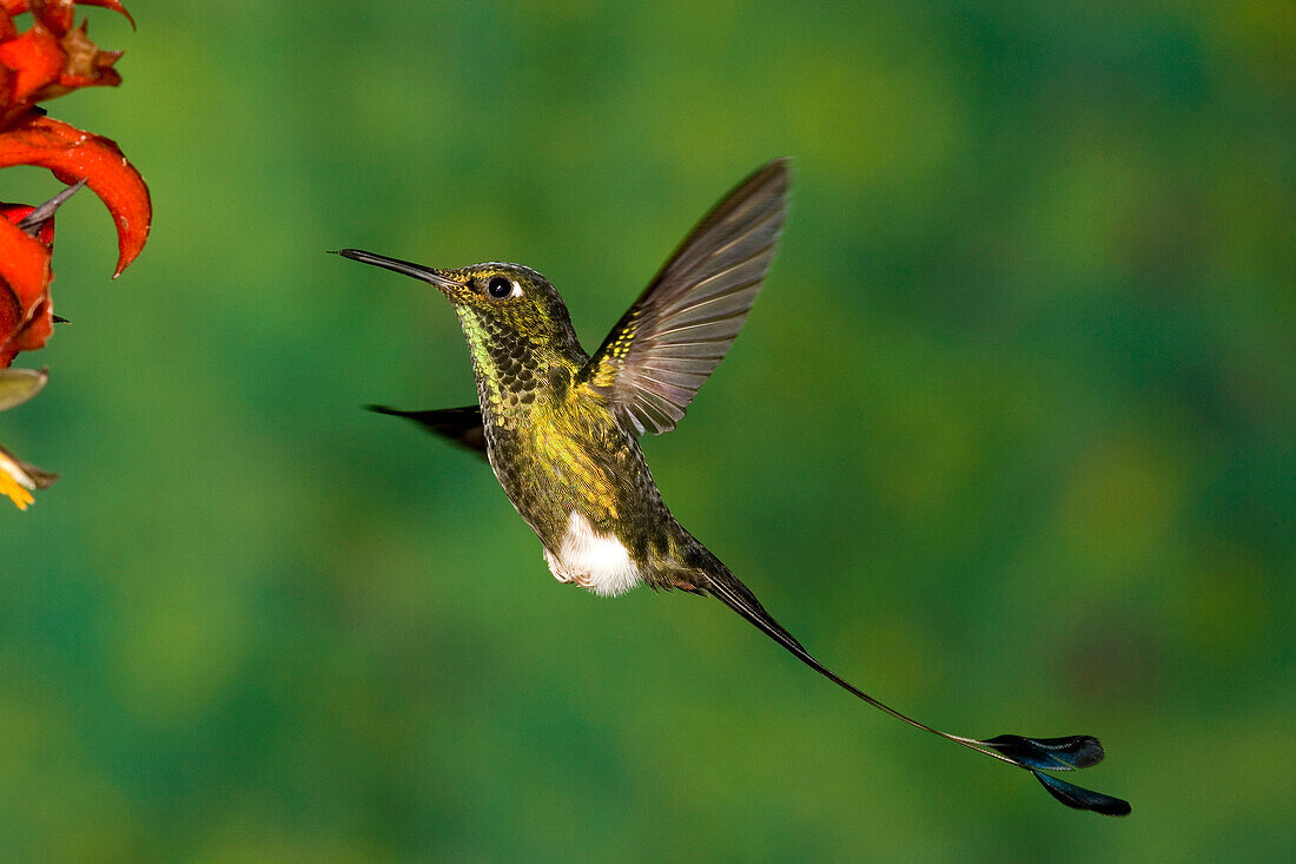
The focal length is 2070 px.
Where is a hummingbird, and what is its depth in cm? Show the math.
Pixel: (622, 398)
Opposite edges: (344, 249), (1122, 813)
Apparent size = √((1122 - 344)² + (813 - 249)²) = 961 px
Real size ≈ 11.5 cm
Depth = focal length · real size / apparent size = 2070 · 11.5 / 961 = 24.8 cm
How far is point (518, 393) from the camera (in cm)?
24.4
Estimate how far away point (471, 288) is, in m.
0.232
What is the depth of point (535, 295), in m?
0.239
